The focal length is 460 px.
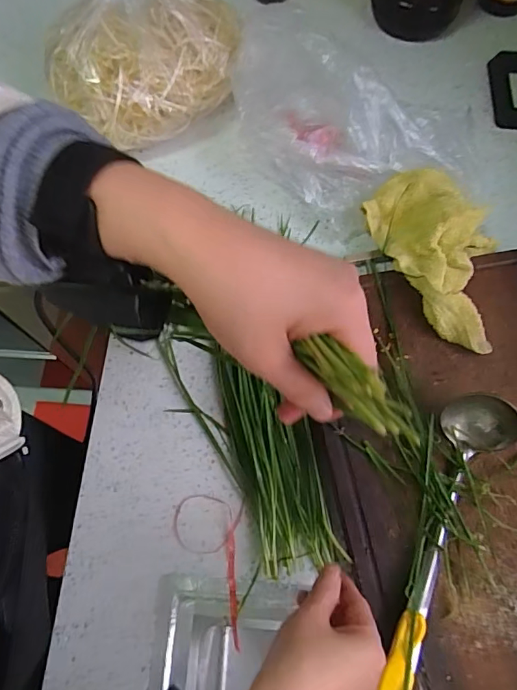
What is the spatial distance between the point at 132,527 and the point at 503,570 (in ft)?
1.064

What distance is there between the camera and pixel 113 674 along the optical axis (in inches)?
14.90

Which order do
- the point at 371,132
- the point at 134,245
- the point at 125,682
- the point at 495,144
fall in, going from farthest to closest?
1. the point at 495,144
2. the point at 371,132
3. the point at 125,682
4. the point at 134,245

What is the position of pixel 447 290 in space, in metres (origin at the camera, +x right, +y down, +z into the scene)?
(0.188, -0.054, 0.459)

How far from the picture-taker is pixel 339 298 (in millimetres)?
215

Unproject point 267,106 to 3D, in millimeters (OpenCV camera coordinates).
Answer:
(9, -258, 501)

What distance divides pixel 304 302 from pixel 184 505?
0.287 m

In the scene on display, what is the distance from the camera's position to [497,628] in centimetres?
37.7

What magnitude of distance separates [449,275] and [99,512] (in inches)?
16.03

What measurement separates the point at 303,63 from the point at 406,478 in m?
0.426

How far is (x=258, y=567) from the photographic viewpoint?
0.410 m

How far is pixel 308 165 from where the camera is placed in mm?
506

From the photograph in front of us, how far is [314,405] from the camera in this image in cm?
24.4

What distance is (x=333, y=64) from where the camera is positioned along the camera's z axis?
18.68 inches

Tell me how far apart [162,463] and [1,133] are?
31.4cm

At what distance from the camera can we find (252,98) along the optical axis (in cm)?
50.5

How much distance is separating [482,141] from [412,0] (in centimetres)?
22.5

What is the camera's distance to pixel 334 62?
47.3 cm

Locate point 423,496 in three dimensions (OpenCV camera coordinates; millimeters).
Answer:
(143, 131, 401)

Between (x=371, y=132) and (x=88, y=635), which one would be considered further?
(x=371, y=132)

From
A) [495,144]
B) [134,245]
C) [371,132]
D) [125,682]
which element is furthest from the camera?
[495,144]
